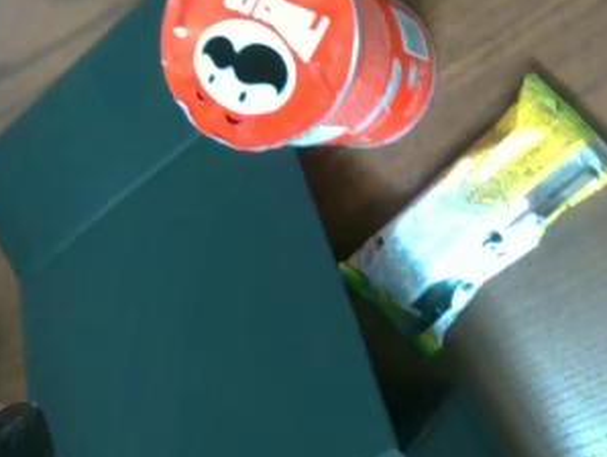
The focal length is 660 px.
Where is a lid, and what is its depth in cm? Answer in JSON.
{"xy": [257, 25], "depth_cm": 21.2}
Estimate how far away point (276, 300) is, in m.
0.27
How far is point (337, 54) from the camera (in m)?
0.20
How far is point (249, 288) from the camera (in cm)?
28.3
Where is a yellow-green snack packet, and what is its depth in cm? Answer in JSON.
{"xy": [542, 162], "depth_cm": 25.4}
